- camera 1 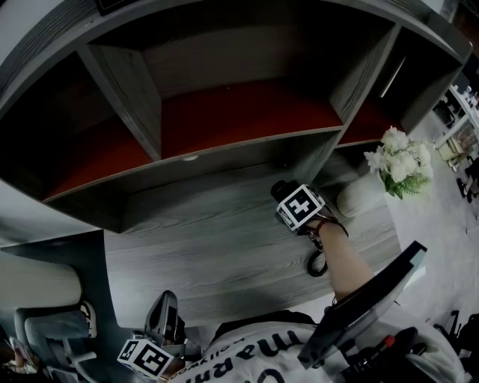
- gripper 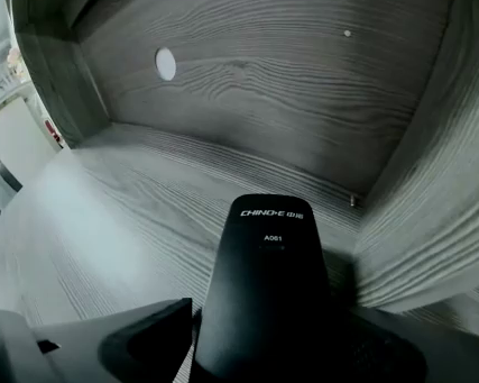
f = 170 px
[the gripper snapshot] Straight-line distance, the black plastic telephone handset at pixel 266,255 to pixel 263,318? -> 3.6 cm
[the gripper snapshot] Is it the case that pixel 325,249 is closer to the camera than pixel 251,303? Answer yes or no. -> no
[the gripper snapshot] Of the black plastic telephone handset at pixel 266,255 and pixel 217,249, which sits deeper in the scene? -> pixel 217,249
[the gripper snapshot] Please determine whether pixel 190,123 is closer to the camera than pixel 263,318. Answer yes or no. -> no
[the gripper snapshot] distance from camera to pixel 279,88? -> 15.0 cm
